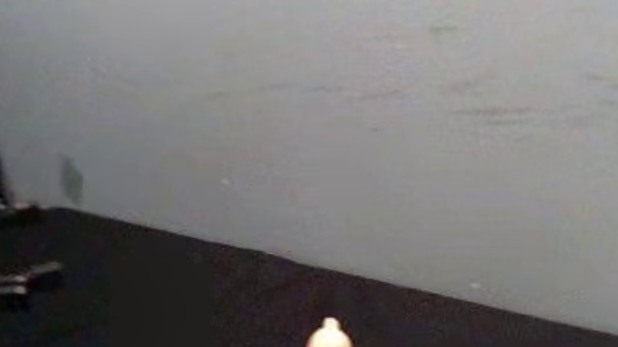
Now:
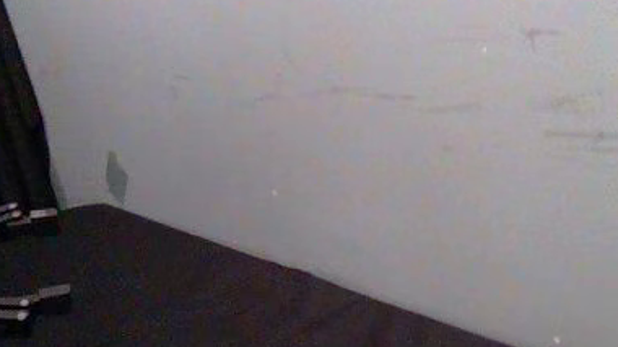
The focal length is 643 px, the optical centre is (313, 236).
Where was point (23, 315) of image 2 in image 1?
[21, 289]
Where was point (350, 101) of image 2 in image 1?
[290, 95]
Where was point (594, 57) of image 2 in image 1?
[485, 49]
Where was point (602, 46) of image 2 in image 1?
[490, 39]
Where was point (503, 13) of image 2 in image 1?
[412, 15]
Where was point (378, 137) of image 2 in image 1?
[316, 125]
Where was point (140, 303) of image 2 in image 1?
[111, 289]
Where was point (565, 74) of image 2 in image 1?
[464, 63]
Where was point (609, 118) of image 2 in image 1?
[500, 96]
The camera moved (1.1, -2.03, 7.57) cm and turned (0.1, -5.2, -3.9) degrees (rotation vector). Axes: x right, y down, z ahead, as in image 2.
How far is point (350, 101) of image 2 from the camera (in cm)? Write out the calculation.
Match in image 1: (290, 95)
Lens distortion: small
Corrected for the turn = (290, 95) rotated by (-0.1, 5.2, 3.9) degrees = (358, 97)
Parallax in x = 358 - 350 = 8 px, too small to triangulate
Depth ≈ 50.5 cm
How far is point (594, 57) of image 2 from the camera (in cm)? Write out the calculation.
Match in image 1: (485, 49)
Lens distortion: small
Corrected for the turn = (485, 49) rotated by (-0.1, 5.2, 3.9) degrees = (562, 59)
Parallax in x = 562 - 594 = -32 px
Pixels from centre = 562 - 313 = 249 px
Depth = (focal length * move right - pixels from centre * move ahead) / parallax = (643 * 1.1 - 249 * 7.57) / (-32) = (707.3 - 1884.93) / (-32) = -1177.63 / (-32) = 36.8 cm
